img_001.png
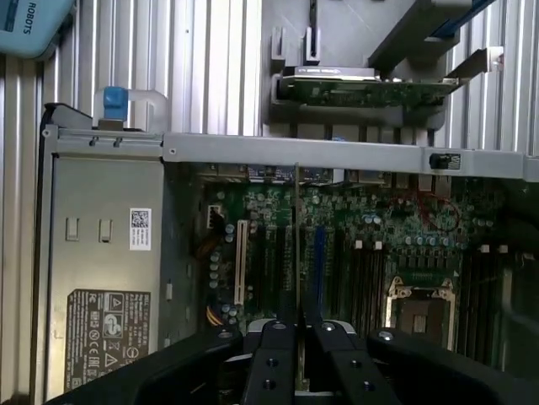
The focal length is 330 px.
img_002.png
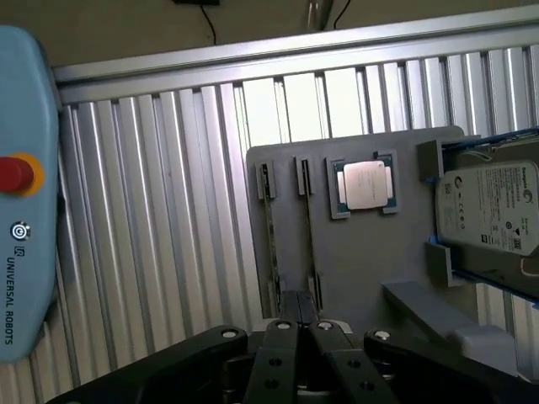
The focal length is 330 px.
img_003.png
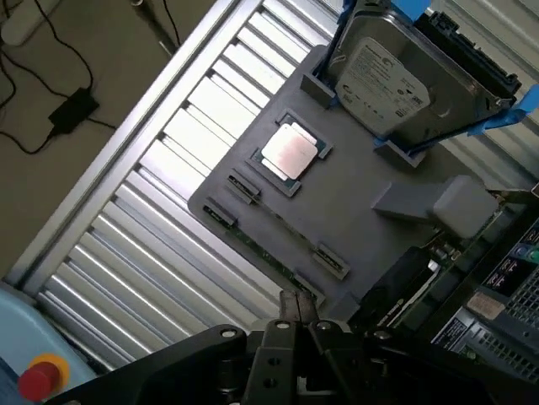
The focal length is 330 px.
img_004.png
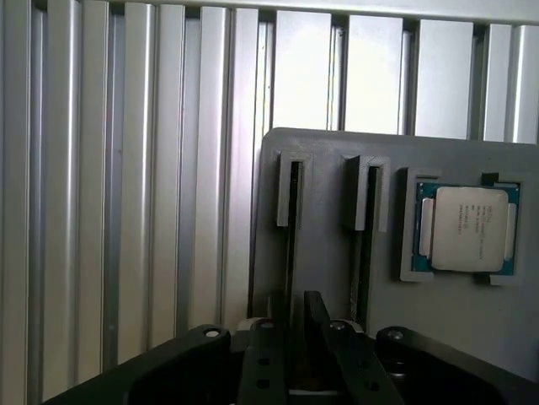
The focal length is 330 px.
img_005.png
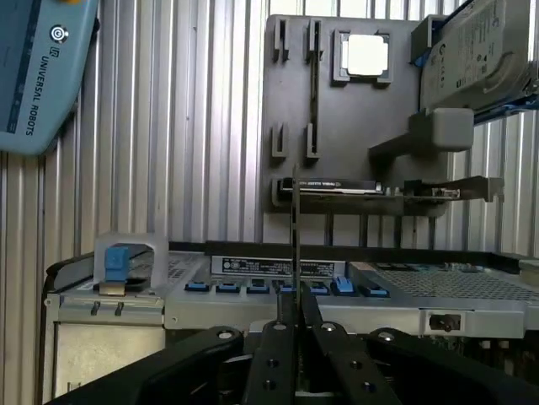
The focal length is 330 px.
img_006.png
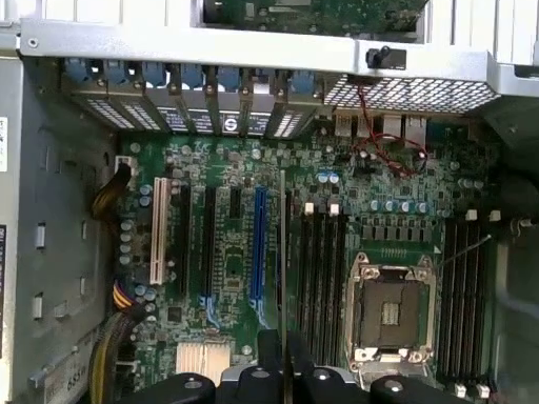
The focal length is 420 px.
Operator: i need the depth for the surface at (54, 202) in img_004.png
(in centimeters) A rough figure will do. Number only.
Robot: 18
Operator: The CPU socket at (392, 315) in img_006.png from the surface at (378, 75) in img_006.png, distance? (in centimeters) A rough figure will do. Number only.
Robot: 22
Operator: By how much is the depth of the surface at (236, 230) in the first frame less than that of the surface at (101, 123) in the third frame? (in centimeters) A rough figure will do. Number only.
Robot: 85
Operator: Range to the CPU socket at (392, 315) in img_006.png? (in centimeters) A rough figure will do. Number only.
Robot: 36
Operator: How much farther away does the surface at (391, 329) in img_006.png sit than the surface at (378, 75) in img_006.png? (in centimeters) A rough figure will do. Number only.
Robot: 15
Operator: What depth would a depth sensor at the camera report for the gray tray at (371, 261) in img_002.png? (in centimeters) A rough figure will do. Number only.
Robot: 32
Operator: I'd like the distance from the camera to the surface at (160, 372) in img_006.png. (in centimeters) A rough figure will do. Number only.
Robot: 34
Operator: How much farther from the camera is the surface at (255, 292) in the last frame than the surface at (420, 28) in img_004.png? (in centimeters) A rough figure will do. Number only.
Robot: 15
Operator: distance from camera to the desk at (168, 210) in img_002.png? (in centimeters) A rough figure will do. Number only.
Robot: 33
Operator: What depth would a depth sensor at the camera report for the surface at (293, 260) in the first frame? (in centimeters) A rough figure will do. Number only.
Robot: 35
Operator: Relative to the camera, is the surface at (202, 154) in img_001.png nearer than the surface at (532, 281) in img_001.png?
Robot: yes
